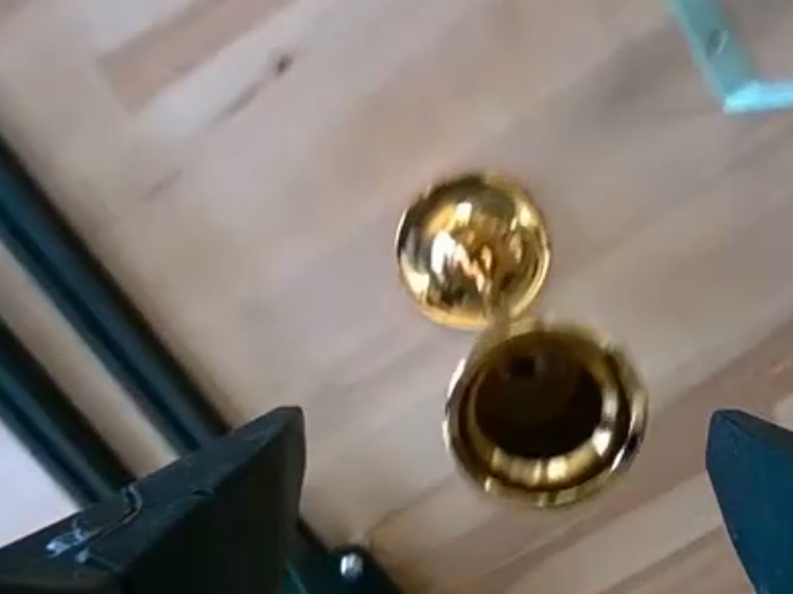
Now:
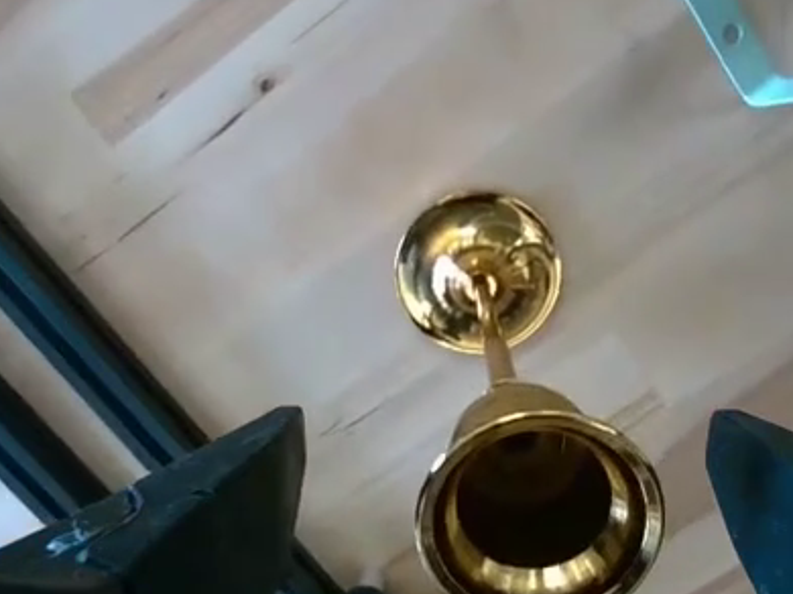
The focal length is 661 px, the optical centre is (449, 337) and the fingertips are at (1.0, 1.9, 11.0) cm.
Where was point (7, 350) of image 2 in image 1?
[20, 306]
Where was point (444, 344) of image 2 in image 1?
[437, 319]
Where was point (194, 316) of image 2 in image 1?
[203, 283]
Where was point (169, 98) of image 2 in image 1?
[189, 72]
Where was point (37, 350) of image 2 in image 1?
[52, 306]
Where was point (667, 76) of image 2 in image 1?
[653, 78]
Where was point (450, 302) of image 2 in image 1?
[447, 276]
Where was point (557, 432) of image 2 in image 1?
[557, 354]
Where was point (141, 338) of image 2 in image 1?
[151, 300]
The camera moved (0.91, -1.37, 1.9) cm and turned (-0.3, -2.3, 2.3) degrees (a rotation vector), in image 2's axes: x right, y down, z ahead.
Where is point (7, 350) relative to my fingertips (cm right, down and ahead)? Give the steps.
Match in image 1: (20, 306)
Lens distortion: small
Without the rotation = (20, 306) rotated by (0.3, 2.3, -2.3) degrees = (56, 320)
Disparity in x = 56 - 7 = 49 px
Pixels from centre = 56 - 449 = -393 px
Depth = (focal length * move right - pixels from centre * move ahead) / disparity = (661 * 0.91 - (-393) * 1.9) / 49 = (601.51 - (-746.7)) / 49 = 1348.21 / 49 = 27.5 cm
Right of the camera: about -18.6 cm
Down from the camera: about 0.6 cm
Offset = (right, down, depth) - fingertips = (-18.6, 0.6, 27.5) - (1.0, 1.9, 11.0) = (-19.6, -1.3, 16.5) cm
Between the fingers? no
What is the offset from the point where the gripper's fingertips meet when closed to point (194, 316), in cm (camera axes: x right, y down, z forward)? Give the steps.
Match in image 1: (203, 283)
Lens distortion: small
Without the rotation = (203, 283) rotated by (0.3, 2.3, -2.3) degrees = (231, 290)
Disparity in x = 231 - 194 = 37 px
Pixels from centre = 231 - 449 = -218 px
Depth = (focal length * move right - pixels from centre * move ahead) / disparity = (661 * 0.91 - (-218) * 1.9) / 37 = (601.51 - (-414.2)) / 37 = 1015.71 / 37 = 27.5 cm
Right of the camera = (x - centre x) * depth / focal length = (194 - 449) * 27.5 / 661 = -10.6 cm
Down from the camera = (y - centre y) * depth / focal length = (316 - 337) * 27.5 / 661 = -0.9 cm
Offset = (right, down, depth) - fingertips = (-10.6, -0.9, 27.5) - (1.0, 1.9, 11.0) = (-11.6, -2.8, 16.5) cm
Between the fingers? no
